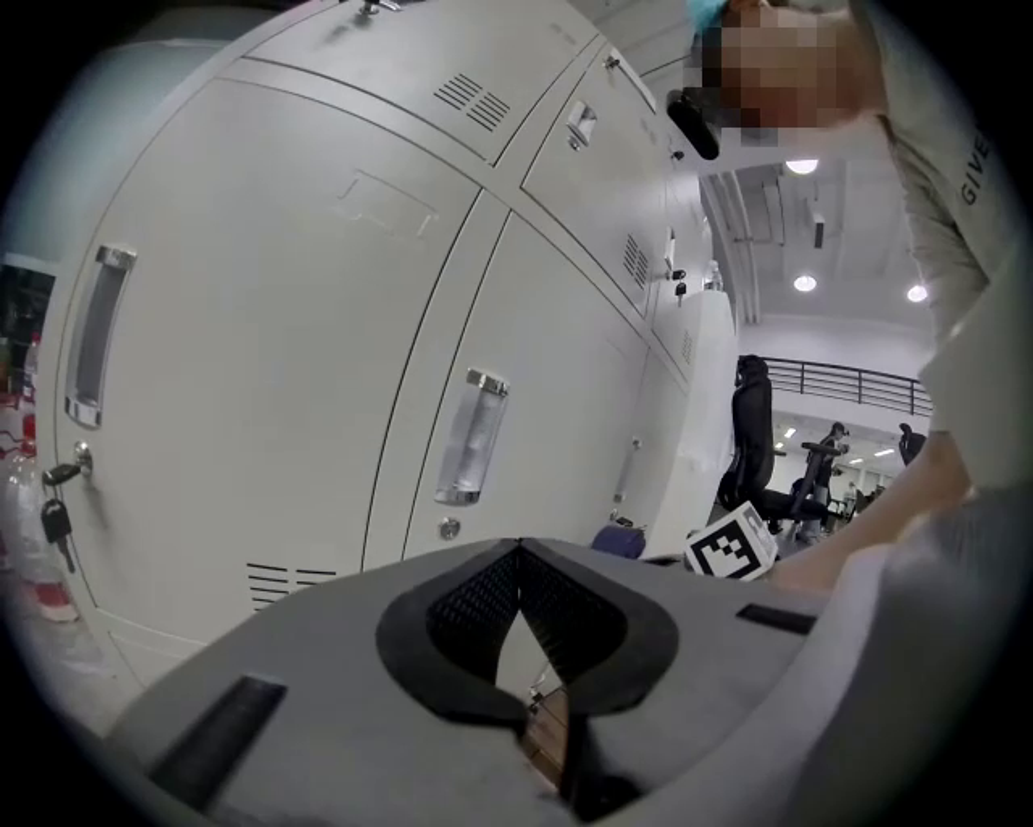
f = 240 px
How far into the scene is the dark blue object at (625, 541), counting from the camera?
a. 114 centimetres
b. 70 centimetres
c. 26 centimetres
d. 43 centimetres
c.
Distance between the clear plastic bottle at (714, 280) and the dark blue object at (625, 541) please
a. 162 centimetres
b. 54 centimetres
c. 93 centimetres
c.
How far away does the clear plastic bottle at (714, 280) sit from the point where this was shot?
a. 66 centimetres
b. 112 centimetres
a.
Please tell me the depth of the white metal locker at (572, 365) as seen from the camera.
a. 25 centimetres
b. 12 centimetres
a.
